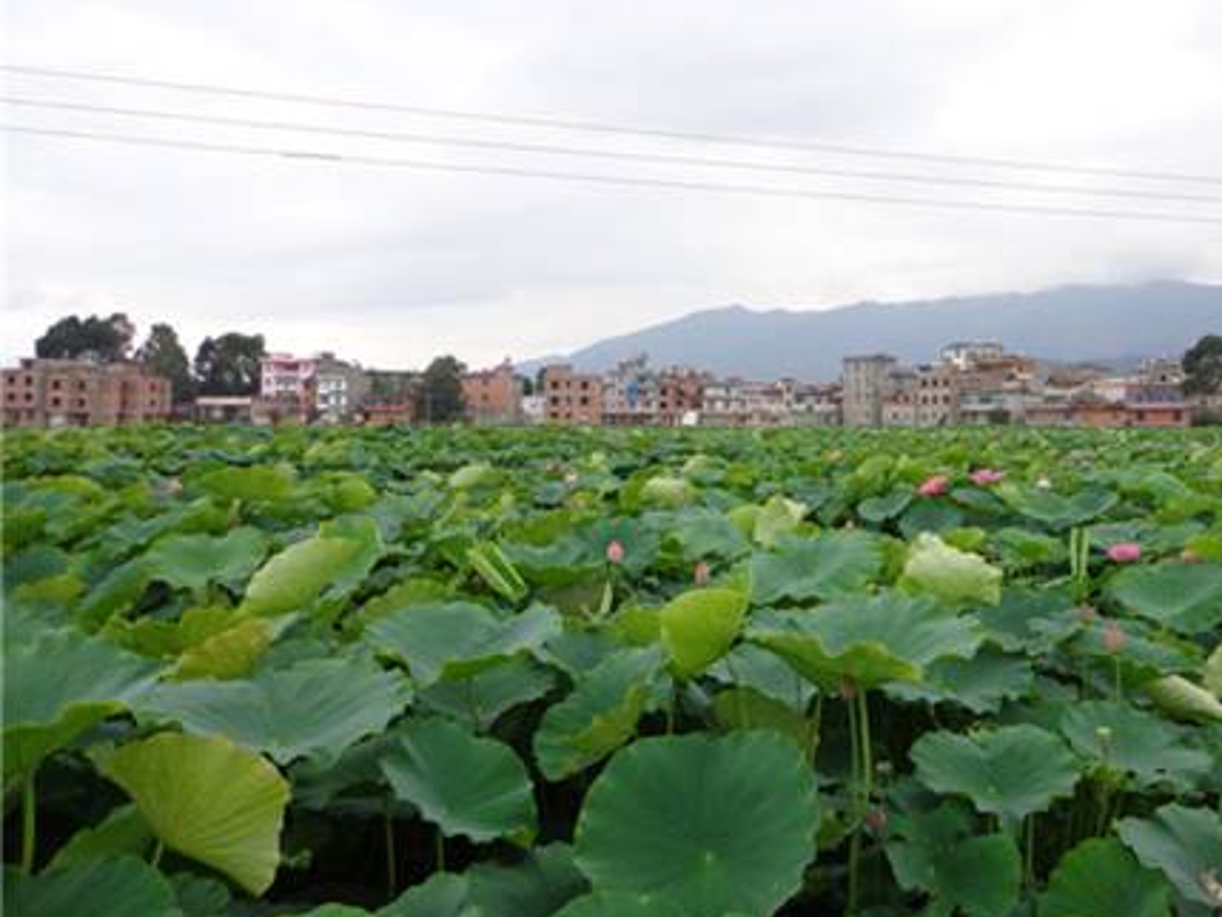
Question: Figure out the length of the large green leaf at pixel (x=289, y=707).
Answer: 0.50 metres

